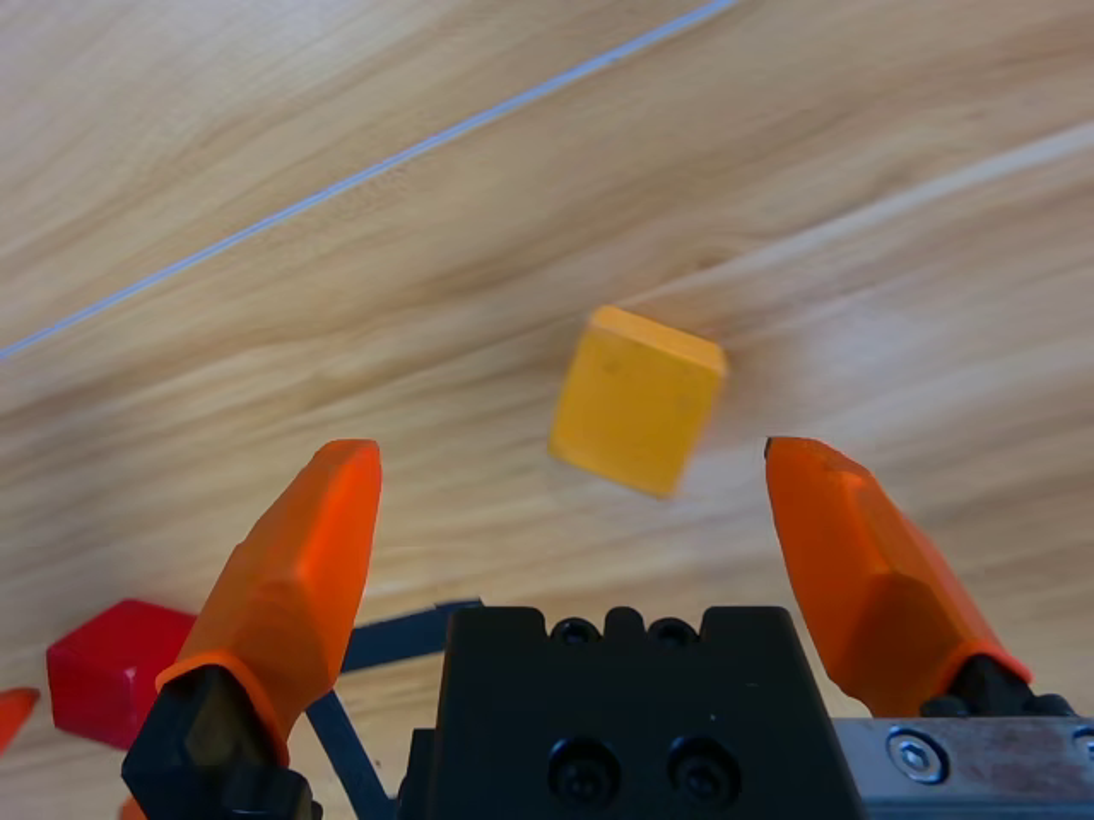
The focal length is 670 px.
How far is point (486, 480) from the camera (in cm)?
23.9
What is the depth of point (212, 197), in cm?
23.1
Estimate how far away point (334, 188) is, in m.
0.220
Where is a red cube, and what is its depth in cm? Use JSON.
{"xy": [113, 673], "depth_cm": 25.3}
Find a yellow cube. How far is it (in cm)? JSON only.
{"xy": [638, 400], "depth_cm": 17.8}
